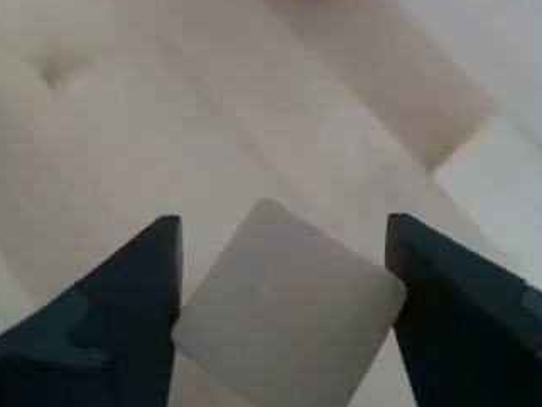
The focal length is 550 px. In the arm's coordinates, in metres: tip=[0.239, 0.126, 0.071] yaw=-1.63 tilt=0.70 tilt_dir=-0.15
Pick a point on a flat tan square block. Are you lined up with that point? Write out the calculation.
Flat tan square block: at (287, 320)
Going straight down, the gripper lands at: (287, 241)
Gap right in the picture ≈ -0.003 m
Gap up in the picture ≈ -0.015 m
Picture right, in the arm's axes = (cos(yaw), sin(yaw)) = (cos(-1.63), sin(-1.63)) = (-0.059, -0.998)
Picture up, in the arm's axes = (-sin(yaw), cos(yaw)) = (0.998, -0.059)
Move = gap right × picture right + gap up × picture up = -0.003 × (-0.059, -0.998) + (-0.015) × (0.998, -0.059) = (-0.015, 0.004) m
Target = tip + move = (0.239, 0.126) + (-0.015, 0.004) = (0.224, 0.130) m
Length of the move = √((-0.015)² + 0.004²) = 0.016 m
Lined up (within 0.02 m)? 0.016 < 0.02, so yes
